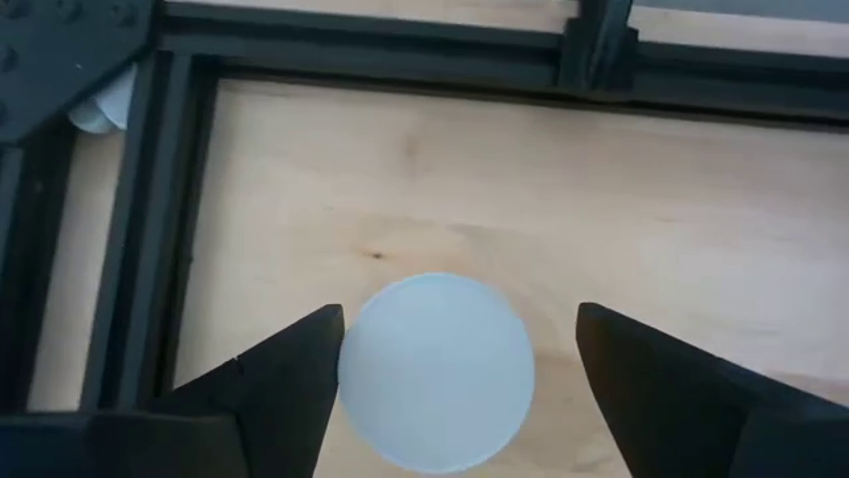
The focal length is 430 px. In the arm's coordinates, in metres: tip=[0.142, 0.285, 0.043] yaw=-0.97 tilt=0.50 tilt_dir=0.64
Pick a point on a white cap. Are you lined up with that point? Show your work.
White cap: at (435, 375)
Where the gripper would land: (467, 318)
Offset right in the image ≈ -0.008 m
Offset up in the image ≈ -0.012 m
Image right, in the arm's axes = (cos(yaw), sin(yaw)) = (cos(-0.97), sin(-0.97)) = (0.565, -0.825)
Image up, in the arm's axes = (-sin(yaw), cos(yaw)) = (0.825, 0.565)
Move = offset right * image right + offset up * image up = -0.008 * (0.565, -0.825) + (-0.012) * (0.825, 0.565) = (-0.014, 0.000) m
Goal = tip + move = (0.142, 0.285) + (-0.014, 0.000) = (0.128, 0.285) m
Length of the move = sqrt((-0.014)^2 + 0.000^2) = 0.014 m
Lined up (within 0.02 m)? 0.014 < 0.02, so yes
